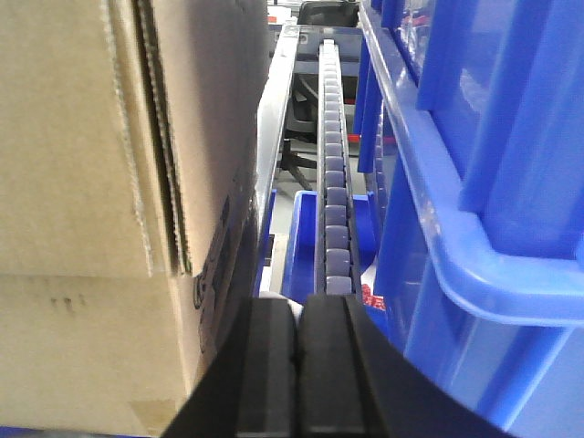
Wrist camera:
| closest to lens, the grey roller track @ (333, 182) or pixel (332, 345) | Pixel (332, 345). |
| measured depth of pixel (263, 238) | 0.451 m. |
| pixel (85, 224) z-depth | 0.151 m. |
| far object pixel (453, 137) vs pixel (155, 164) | Pixel (453, 137). |
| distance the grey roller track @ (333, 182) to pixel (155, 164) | 0.416 m. |
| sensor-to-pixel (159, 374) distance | 0.212 m. |
